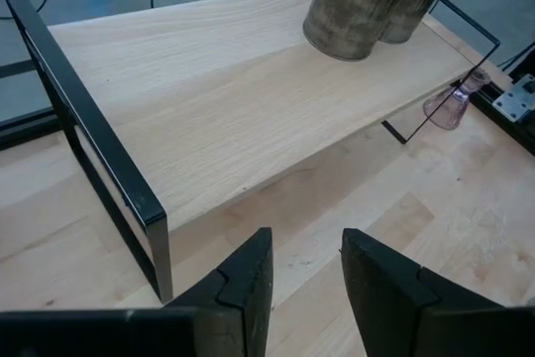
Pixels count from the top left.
<question>Forward gap along the gripper's axis between gripper tips and the black frame rail at (77, 110)?</question>
<answer>8.0 centimeters</answer>
<question>From the wrist camera, does the black frame rail at (77, 110) show up left or right of the gripper?</question>
<answer>left</answer>
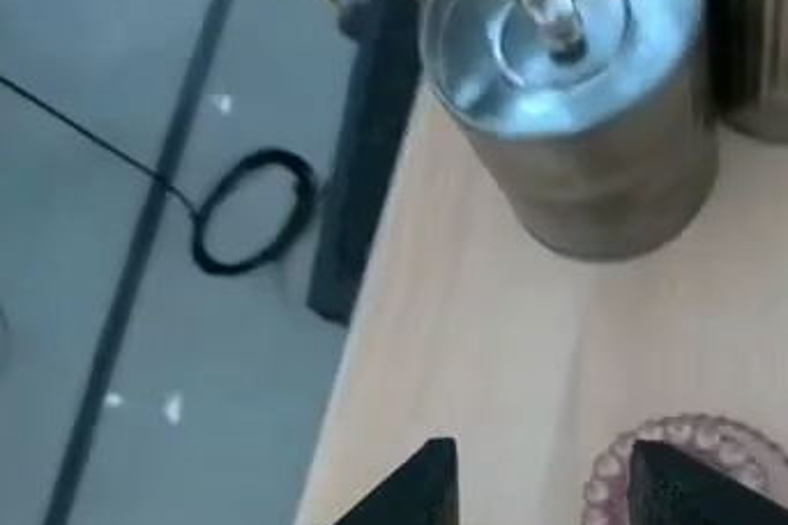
<question>Forward gap along the gripper's axis between gripper tips and the squat silvery metal cylinder at (577, 102)?</question>
<answer>9.8 centimeters</answer>
<question>From the wrist camera, does the squat silvery metal cylinder at (577, 102) show up left or right of the gripper?</question>
<answer>right</answer>
